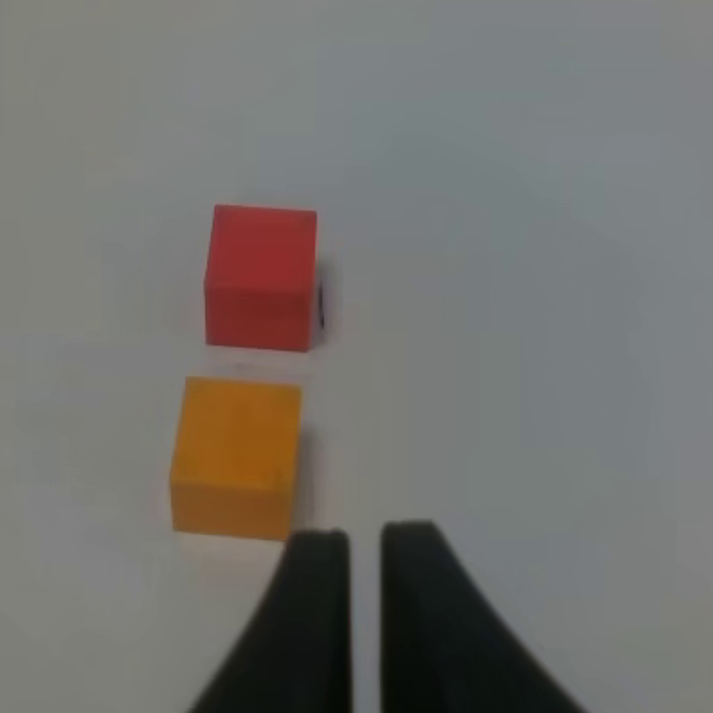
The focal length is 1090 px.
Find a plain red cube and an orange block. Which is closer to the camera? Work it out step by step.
Plain red cube: pixel (261, 260), depth: about 40.8 cm
Orange block: pixel (236, 447), depth: about 36.2 cm
Compare the depths: 36.2 < 40.8
Closer to the camera: orange block
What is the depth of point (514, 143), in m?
0.52
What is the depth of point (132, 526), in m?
0.38
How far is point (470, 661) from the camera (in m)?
0.09
